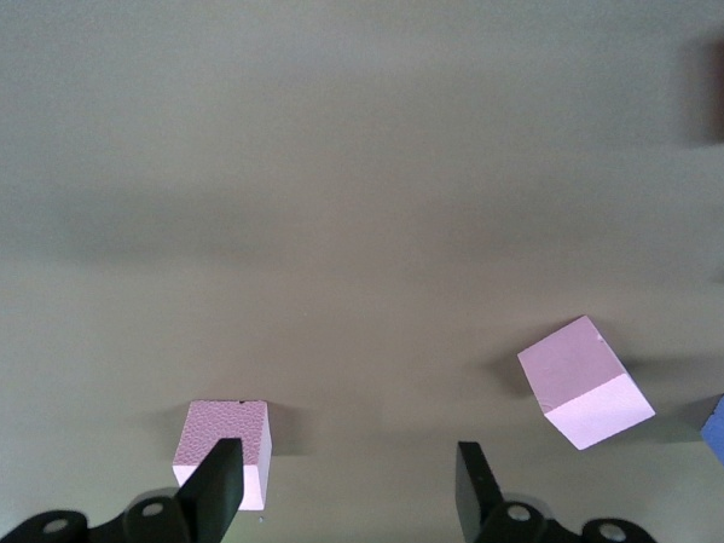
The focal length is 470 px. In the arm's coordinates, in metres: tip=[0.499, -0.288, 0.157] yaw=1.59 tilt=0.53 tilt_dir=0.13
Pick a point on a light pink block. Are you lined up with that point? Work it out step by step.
Light pink block: pixel (588, 396)
Spot straight below the gripper: (343, 244)
Gap right in the picture ~ 0.157 m
Gap up in the picture ~ -0.092 m
Picture right, in the arm's axes = (cos(yaw), sin(yaw)) = (cos(1.59), sin(1.59)) = (-0.019, 1.000)
Picture up, in the arm's axes = (-sin(yaw), cos(yaw)) = (-1.000, -0.019)
Move = gap right * picture right + gap up * picture up = 0.157 * (-0.019, 1.000) + (-0.092) * (-1.000, -0.019) = (0.089, 0.159) m
Target = tip + move = (0.499, -0.288) + (0.089, 0.159) = (0.588, -0.129) m
Distance to move = sqrt(0.089**2 + 0.159**2) = 0.182 m
Lined up (within 0.02 m)? 0.182 >= 0.02, so no
